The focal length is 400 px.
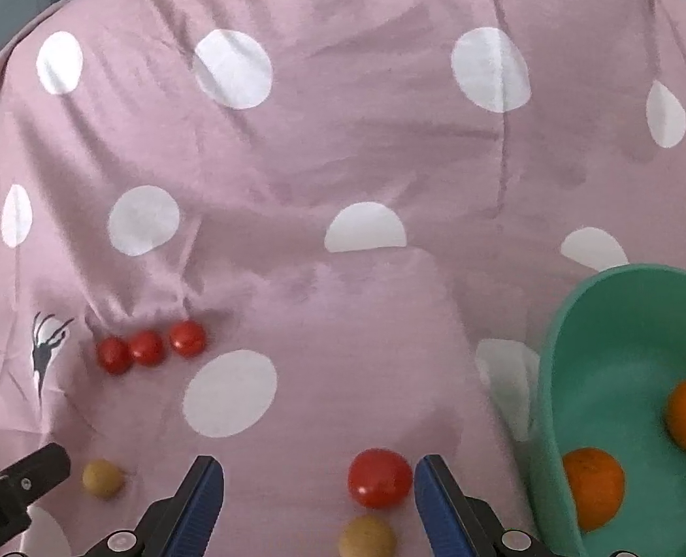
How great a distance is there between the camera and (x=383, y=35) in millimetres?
261

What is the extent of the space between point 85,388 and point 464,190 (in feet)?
1.117

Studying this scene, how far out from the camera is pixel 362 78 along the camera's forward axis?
0.279 m

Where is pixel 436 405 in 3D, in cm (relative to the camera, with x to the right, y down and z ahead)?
(5.2, 6.8, 20.8)

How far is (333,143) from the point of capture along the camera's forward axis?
309 mm

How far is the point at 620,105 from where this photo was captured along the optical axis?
0.276 meters

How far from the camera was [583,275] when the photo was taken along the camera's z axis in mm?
268

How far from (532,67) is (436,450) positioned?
11.39 inches

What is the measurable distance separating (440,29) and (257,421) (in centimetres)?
30.6

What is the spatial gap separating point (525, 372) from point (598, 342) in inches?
1.89

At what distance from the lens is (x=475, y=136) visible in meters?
0.300

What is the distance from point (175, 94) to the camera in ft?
0.956

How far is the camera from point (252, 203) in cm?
34.3

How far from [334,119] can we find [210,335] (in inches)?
7.53

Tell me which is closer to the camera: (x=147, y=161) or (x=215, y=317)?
(x=215, y=317)

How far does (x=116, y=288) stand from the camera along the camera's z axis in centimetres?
29.2

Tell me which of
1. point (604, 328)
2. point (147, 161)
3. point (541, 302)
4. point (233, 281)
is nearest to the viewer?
point (604, 328)

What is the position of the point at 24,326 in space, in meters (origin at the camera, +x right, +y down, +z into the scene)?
(-0.310, 0.030, 0.303)

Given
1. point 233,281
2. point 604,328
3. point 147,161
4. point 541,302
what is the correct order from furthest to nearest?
point 147,161, point 233,281, point 541,302, point 604,328

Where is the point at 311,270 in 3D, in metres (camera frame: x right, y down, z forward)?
(-0.022, -0.006, 0.287)

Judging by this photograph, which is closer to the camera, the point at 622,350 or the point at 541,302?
the point at 622,350

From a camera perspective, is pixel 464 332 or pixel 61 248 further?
pixel 61 248

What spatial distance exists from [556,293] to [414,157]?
15.0 cm
